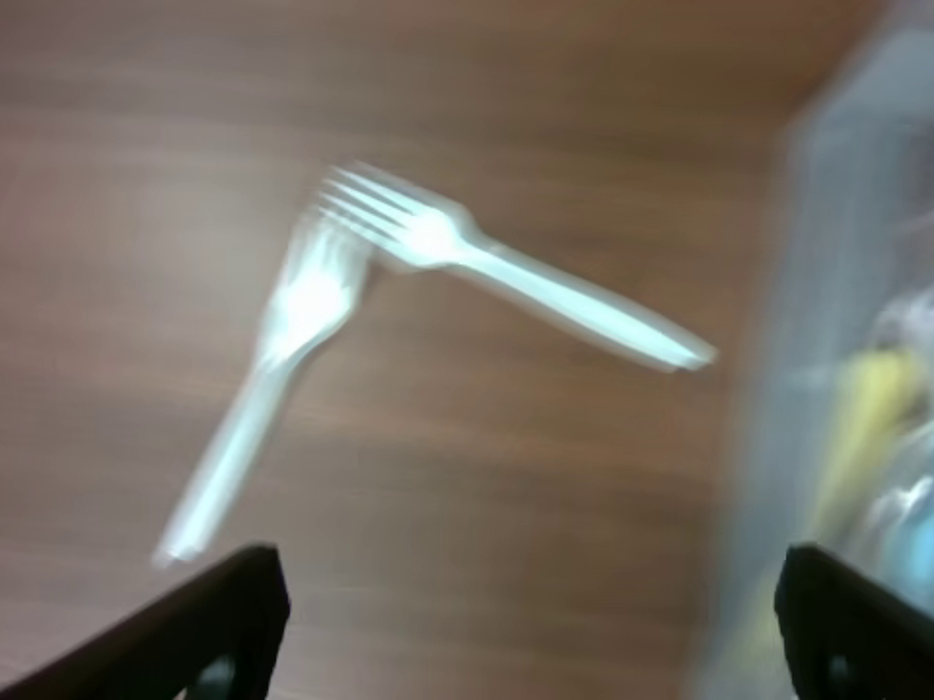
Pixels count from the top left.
Along the viewing direction, how far away is the long fork located at (265, 397), in meters? Digits only. -> 0.288
Should the jaws be shifted right to match up with the long fork located at (265, 397)? Write 1 for yes and 0 for no. -> 0
Check the distance from my fingertips to the angled fork located at (520, 282). (in meters) Digits only. -> 0.204
